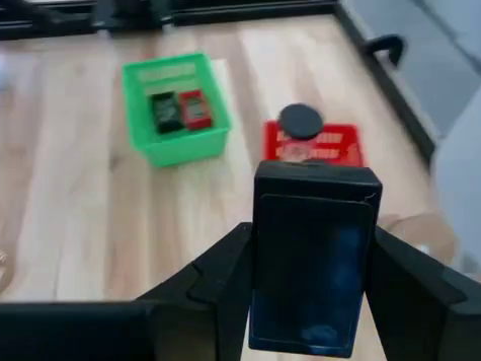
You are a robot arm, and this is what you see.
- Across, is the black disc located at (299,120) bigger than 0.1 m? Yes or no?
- No
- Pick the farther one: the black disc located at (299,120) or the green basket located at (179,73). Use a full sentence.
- Of the two, the black disc located at (299,120) and the green basket located at (179,73), the farther is the green basket.
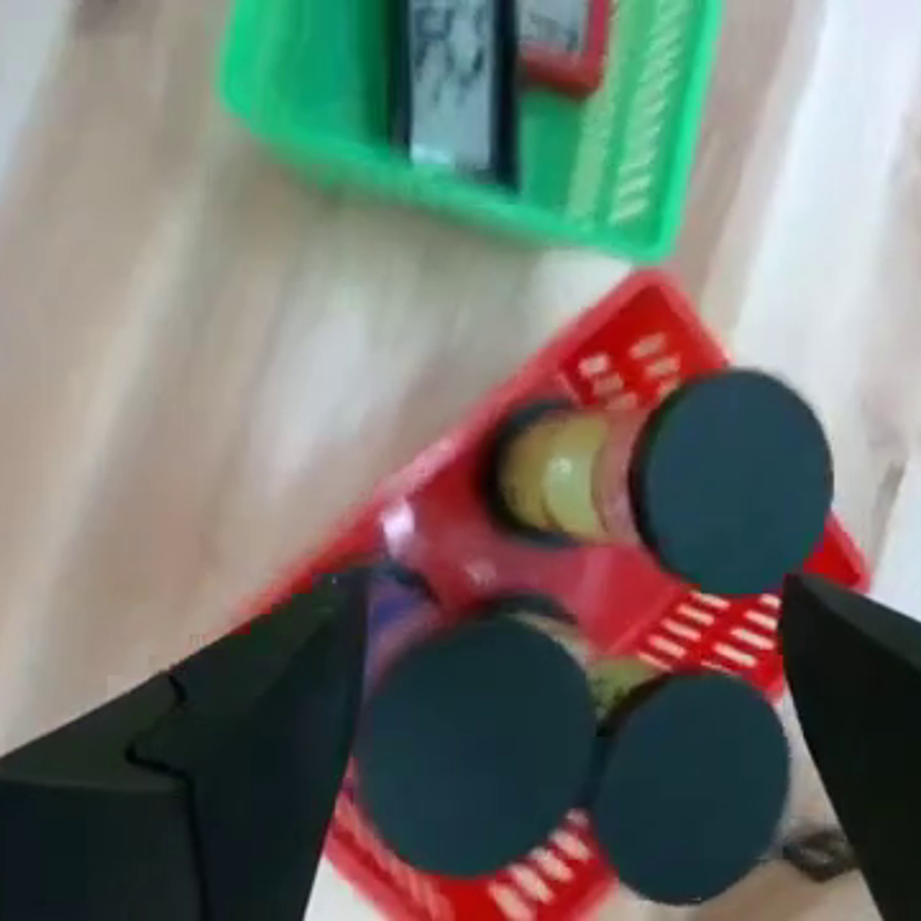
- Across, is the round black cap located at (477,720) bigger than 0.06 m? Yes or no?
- No
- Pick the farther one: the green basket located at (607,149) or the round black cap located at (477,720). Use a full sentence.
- Of the two, the green basket located at (607,149) and the round black cap located at (477,720), the farther is the green basket.
